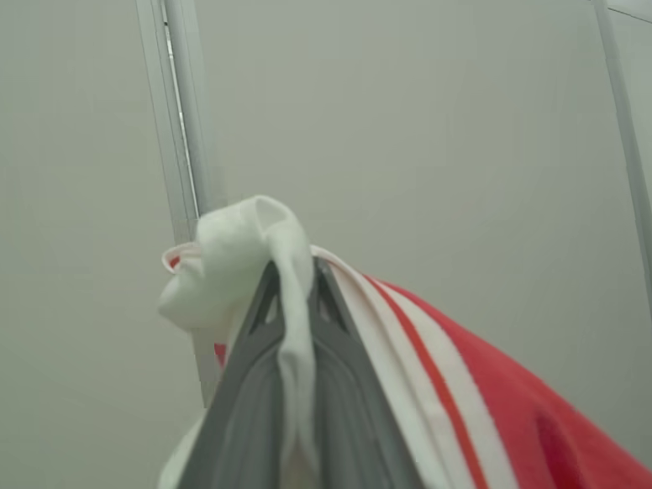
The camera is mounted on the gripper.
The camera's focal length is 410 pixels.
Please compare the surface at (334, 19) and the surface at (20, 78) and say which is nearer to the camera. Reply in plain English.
The surface at (20, 78) is in front.

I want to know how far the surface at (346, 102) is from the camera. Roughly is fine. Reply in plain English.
Close to 560 millimetres.

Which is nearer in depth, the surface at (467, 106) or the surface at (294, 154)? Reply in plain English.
It looks like the surface at (294, 154) is nearer.

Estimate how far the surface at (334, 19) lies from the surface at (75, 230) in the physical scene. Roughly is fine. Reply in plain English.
Best guess: 425 millimetres.

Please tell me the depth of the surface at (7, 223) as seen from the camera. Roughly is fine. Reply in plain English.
392 millimetres.

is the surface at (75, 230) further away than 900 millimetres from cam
No.

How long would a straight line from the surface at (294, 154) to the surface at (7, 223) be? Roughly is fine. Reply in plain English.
Estimated: 320 millimetres.

